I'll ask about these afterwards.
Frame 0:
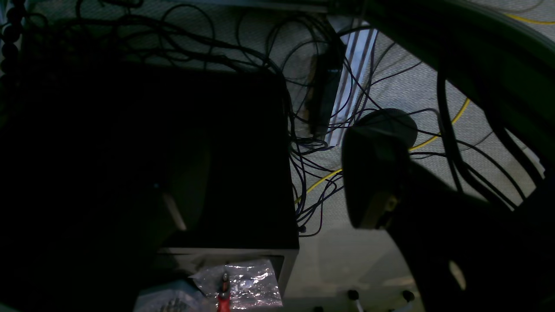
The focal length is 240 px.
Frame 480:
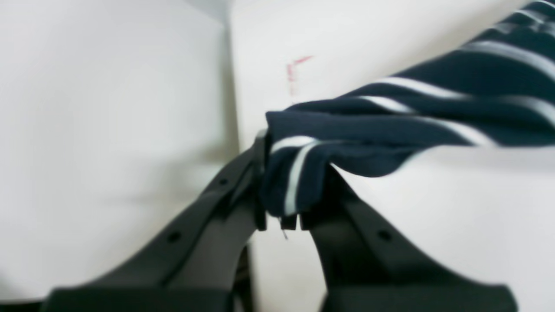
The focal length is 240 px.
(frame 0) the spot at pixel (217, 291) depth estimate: 12 inches
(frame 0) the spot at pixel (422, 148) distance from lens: 31 inches
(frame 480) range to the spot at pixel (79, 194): 16 inches
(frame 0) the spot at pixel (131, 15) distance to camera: 20 inches
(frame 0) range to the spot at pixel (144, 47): 22 inches
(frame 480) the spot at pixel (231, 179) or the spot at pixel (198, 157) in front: the spot at pixel (231, 179)
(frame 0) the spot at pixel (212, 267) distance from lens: 11 inches
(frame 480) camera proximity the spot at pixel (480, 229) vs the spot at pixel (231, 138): the spot at pixel (480, 229)
